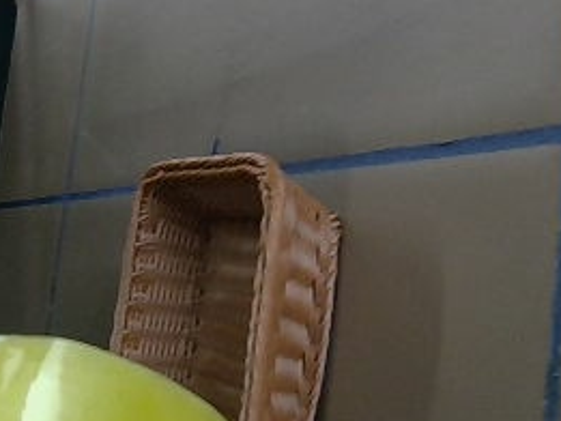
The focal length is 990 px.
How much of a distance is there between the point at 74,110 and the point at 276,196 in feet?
2.238

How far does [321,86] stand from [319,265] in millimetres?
142

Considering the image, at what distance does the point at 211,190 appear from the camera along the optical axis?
0.728 meters

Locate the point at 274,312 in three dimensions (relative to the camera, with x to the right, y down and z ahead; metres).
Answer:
(-0.004, 0.061, 0.596)

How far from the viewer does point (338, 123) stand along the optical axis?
677mm

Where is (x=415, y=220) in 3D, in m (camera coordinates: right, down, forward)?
(0.078, 0.005, 0.588)

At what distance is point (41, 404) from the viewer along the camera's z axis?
4.71 inches

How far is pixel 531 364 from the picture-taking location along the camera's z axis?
1.612 ft

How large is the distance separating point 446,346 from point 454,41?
175mm

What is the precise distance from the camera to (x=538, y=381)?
48.7cm

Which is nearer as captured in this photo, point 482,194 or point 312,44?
point 482,194

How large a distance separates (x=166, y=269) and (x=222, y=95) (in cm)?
15.9

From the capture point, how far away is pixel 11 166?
4.805 feet

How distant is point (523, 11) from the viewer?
535 mm

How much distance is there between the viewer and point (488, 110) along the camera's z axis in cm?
54.8

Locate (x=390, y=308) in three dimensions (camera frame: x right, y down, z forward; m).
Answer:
(0.064, 0.058, 0.597)

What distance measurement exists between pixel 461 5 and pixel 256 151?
0.797ft

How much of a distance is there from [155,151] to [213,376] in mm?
279

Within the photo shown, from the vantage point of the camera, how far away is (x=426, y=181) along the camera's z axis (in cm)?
58.5
